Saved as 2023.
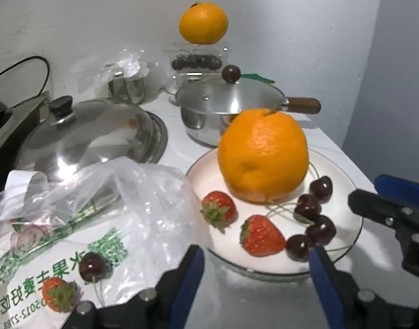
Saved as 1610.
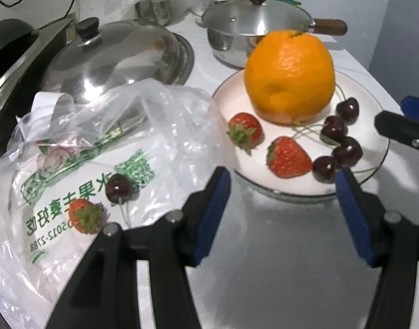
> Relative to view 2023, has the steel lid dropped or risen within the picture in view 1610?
Risen.
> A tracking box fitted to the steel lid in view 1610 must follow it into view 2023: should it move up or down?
Down.
